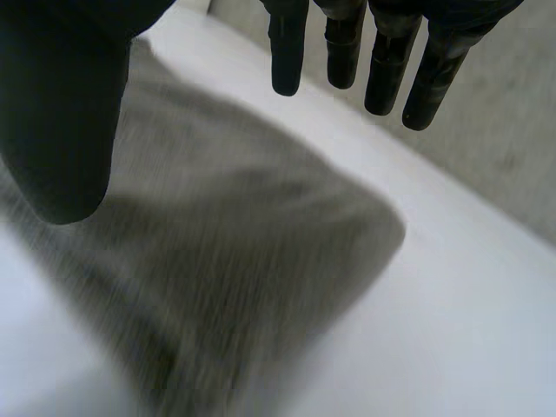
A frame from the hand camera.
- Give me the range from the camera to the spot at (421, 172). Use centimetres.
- It's about 58.2 cm away.
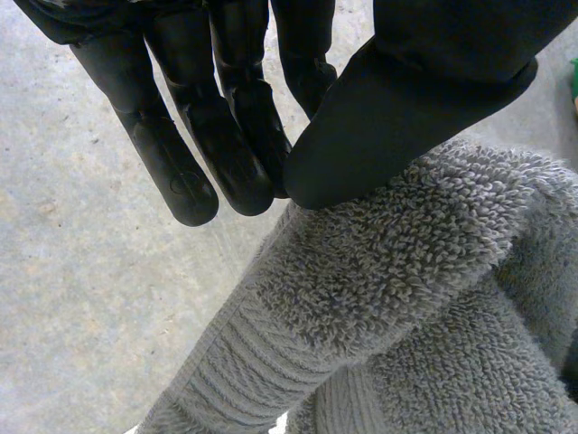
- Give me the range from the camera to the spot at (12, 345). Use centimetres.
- It's about 56.6 cm away.
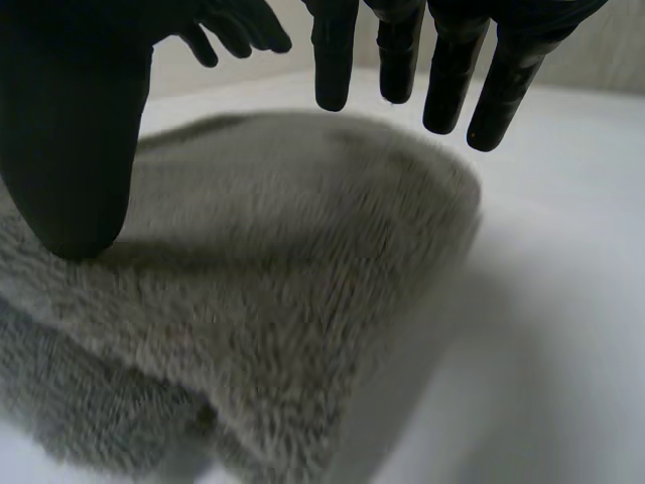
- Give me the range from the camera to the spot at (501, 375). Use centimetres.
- It's about 20.8 cm away.
